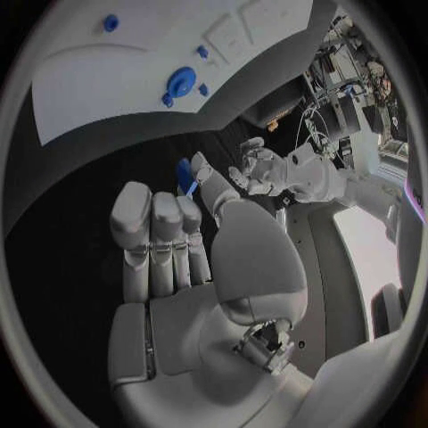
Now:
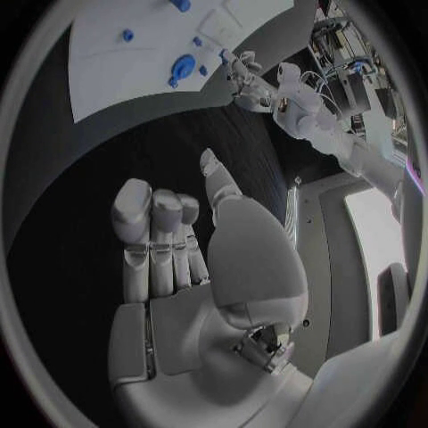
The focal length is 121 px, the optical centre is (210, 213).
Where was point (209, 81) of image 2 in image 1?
[209, 103]
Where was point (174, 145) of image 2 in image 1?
[164, 169]
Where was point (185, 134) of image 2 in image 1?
[176, 156]
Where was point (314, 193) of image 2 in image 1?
[303, 213]
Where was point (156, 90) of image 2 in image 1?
[146, 107]
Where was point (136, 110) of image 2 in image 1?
[122, 129]
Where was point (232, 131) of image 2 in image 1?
[223, 155]
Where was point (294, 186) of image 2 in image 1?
[283, 207]
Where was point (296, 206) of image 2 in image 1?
[286, 227]
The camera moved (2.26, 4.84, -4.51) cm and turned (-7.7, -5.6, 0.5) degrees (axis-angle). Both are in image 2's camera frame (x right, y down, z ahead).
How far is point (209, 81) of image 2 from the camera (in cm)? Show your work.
Match in image 1: (209, 103)
Lens distortion: too large to triangulate
Estimated depth ≈ 32.9 cm
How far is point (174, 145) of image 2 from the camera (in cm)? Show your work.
Match in image 1: (164, 169)
Lens distortion: too large to triangulate
Estimated depth ≈ 74.4 cm
